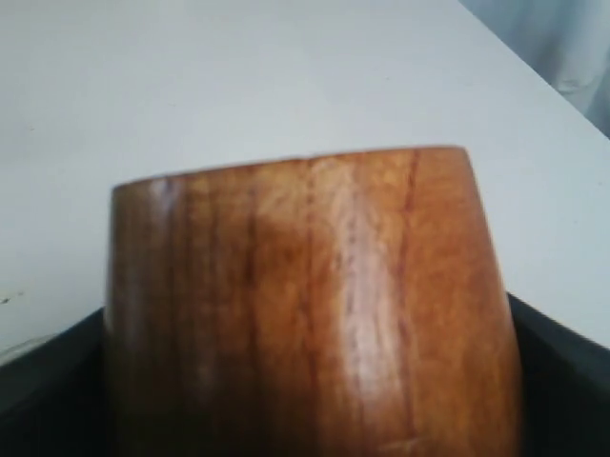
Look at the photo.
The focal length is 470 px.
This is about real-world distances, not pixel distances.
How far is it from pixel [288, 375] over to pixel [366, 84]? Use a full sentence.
The 3D distance between pixel [288, 375] and pixel [366, 84] comes to 49.1 cm.
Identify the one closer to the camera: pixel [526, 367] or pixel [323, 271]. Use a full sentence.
Between pixel [526, 367] and pixel [323, 271], the one more in the foreground is pixel [323, 271].
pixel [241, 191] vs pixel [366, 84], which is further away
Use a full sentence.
Of pixel [241, 191] and pixel [366, 84], the more distant from the viewpoint is pixel [366, 84].
